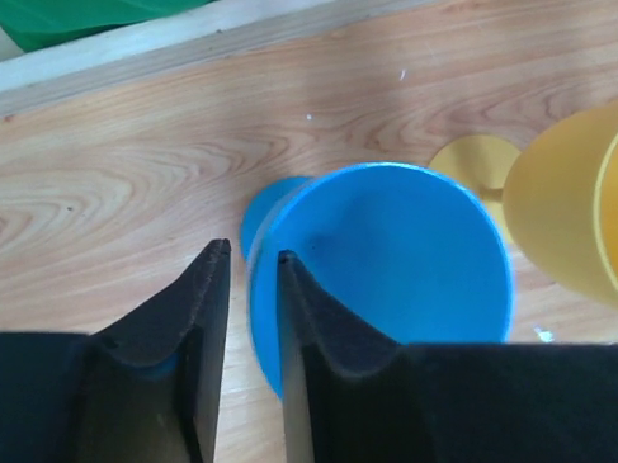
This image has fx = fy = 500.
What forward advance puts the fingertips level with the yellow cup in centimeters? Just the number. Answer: 2.2
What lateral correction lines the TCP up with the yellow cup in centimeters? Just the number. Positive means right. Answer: +10.3
